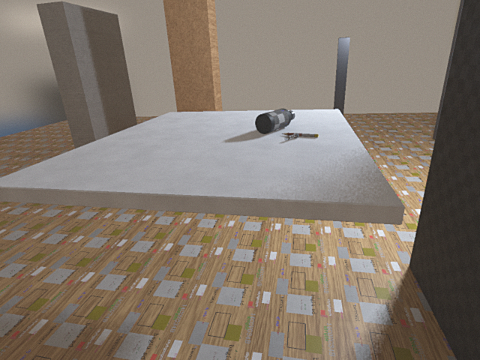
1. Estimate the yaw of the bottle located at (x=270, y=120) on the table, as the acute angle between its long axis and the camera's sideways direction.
51°
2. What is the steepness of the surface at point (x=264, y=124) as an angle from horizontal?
90°
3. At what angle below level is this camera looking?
22°
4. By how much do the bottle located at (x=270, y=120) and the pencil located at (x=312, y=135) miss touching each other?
28 mm
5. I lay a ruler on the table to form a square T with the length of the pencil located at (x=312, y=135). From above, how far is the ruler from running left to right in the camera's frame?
64°
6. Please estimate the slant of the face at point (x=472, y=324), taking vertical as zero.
0°
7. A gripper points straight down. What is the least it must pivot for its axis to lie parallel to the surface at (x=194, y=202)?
0°
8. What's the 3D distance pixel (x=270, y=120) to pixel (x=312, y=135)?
115 mm
